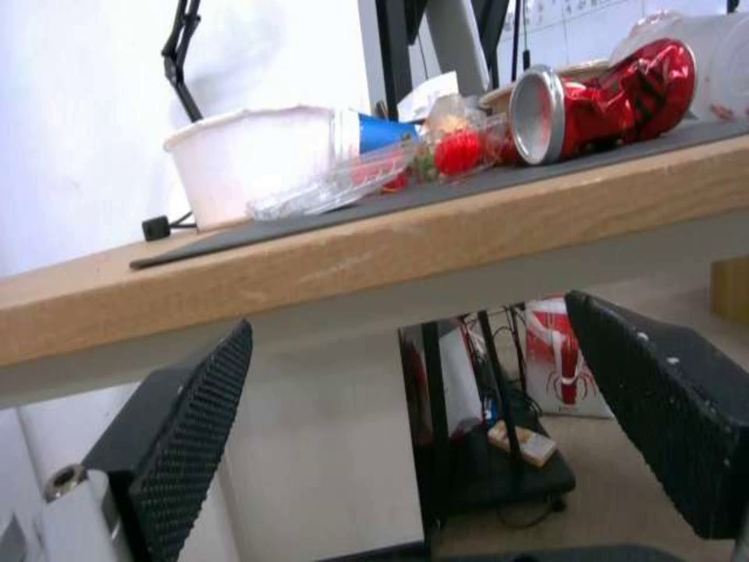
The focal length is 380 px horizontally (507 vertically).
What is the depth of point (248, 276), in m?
0.18
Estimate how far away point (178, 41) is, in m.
0.69
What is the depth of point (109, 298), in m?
0.18
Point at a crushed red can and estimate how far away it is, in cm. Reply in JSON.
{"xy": [638, 100], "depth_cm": 27.4}
